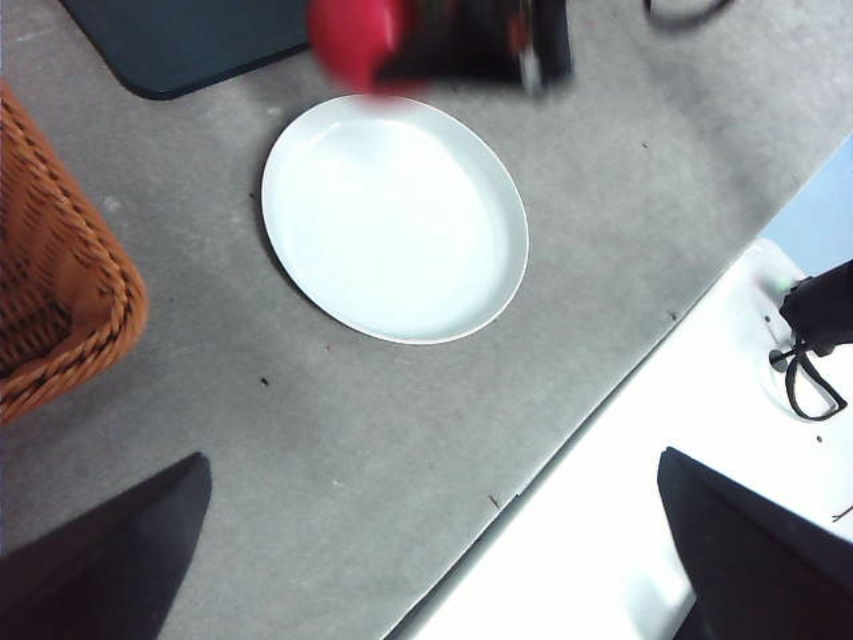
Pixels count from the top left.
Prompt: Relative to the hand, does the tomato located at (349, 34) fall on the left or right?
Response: left

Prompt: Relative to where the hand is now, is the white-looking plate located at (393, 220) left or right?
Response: left

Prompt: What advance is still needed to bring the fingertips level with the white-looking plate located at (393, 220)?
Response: 12.4 inches

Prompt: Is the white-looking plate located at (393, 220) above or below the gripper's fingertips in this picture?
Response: above

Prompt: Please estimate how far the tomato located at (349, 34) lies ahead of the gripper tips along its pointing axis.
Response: 8.2 inches

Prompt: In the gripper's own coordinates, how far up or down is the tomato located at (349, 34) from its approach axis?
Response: 3.8 inches up

